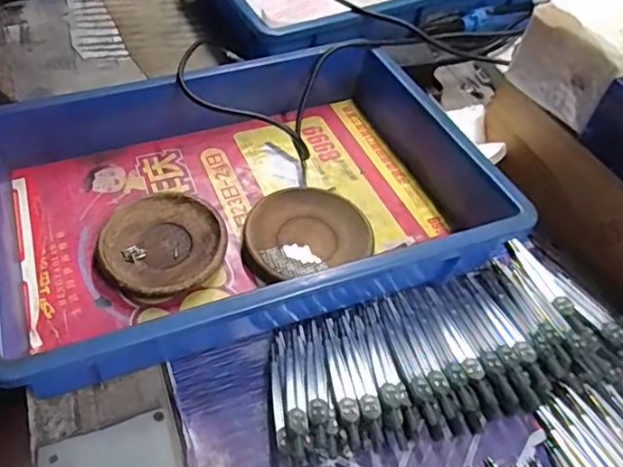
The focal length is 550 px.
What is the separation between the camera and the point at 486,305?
0.49 meters

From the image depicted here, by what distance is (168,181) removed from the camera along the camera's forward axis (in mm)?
541

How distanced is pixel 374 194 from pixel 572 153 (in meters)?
0.17

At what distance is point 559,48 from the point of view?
1.602ft

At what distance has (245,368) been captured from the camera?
17.32 inches

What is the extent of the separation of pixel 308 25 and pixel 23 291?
424 mm

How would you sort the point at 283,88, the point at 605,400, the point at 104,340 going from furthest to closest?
the point at 283,88
the point at 605,400
the point at 104,340

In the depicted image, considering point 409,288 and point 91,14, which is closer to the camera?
point 409,288

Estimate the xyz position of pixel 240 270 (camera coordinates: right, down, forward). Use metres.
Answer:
(-0.066, 0.033, 0.494)

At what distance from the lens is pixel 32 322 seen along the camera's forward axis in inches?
16.88

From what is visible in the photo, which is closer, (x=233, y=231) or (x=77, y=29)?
(x=233, y=231)

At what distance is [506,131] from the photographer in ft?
1.86

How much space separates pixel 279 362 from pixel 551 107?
325 mm

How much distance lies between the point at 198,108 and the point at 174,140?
0.04 metres

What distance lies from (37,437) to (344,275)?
10.08 inches

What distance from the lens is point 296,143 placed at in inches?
22.88

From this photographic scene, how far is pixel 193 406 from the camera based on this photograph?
412mm

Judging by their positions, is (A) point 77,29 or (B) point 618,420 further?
(A) point 77,29

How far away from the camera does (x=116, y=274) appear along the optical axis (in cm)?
44.9

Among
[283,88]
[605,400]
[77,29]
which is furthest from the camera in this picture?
[77,29]

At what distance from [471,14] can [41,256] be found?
586 mm

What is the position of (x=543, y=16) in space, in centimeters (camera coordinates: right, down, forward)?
(19.0, -18.2, 48.8)

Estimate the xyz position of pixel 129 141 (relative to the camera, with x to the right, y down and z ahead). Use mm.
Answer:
(-195, -99, 561)
